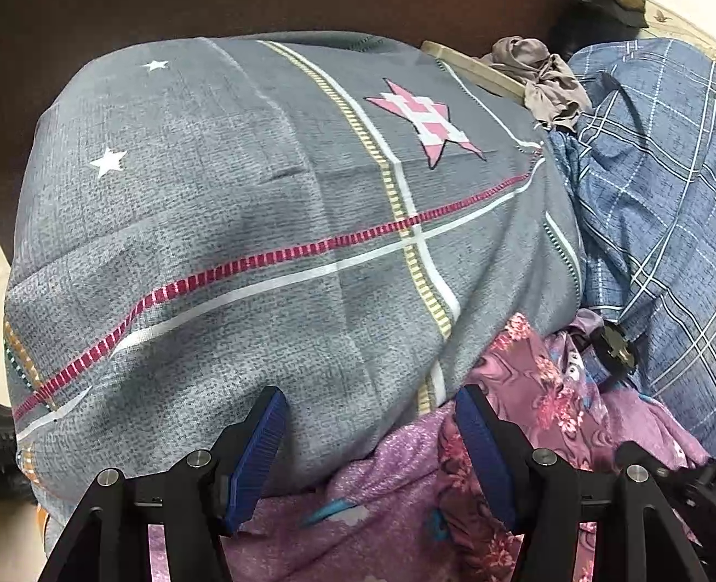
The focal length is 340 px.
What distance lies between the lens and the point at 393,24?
335 mm

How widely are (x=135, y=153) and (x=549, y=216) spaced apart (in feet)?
1.068

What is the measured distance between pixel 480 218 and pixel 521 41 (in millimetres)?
422

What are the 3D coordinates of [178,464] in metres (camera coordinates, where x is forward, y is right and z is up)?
(0.069, -0.046, -0.043)

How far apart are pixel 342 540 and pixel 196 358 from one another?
0.100 meters

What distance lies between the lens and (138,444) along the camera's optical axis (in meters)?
0.092

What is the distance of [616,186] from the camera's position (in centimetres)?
30.5

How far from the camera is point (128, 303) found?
0.323 feet

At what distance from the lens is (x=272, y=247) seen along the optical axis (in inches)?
5.32

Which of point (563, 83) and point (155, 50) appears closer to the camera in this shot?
point (155, 50)

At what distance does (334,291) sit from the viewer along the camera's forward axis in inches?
5.85

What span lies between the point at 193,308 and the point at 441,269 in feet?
0.430

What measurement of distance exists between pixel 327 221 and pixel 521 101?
422mm

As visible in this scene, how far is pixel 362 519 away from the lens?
0.131m

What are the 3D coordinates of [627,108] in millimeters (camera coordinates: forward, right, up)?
(288, 350, 247)

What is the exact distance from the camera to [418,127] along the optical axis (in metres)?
0.224

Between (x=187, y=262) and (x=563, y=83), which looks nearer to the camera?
(x=187, y=262)

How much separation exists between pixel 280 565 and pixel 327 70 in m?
0.305

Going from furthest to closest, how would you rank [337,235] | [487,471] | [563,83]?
[563,83] → [337,235] → [487,471]

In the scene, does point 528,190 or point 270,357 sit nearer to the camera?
point 270,357

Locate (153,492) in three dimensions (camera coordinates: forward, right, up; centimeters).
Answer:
(6.2, -5.2, -5.0)

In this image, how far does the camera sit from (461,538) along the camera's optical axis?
0.134 metres

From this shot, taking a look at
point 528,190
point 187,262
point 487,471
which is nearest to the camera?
point 487,471
